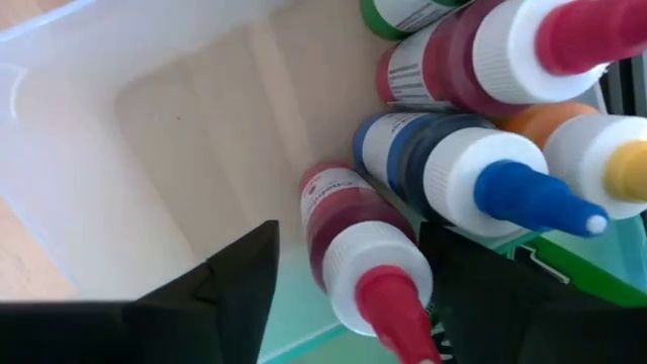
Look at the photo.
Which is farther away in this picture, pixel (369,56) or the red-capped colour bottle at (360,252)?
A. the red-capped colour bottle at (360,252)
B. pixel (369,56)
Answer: B. pixel (369,56)
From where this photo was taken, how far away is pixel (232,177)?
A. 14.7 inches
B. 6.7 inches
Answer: B. 6.7 inches
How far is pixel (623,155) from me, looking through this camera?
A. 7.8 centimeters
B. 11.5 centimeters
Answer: A. 7.8 centimeters
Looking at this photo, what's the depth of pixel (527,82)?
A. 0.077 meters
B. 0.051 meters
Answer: A. 0.077 meters
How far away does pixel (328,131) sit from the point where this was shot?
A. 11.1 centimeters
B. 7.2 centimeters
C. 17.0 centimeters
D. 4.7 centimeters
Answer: C. 17.0 centimeters
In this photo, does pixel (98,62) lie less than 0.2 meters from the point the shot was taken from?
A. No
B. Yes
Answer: B. Yes
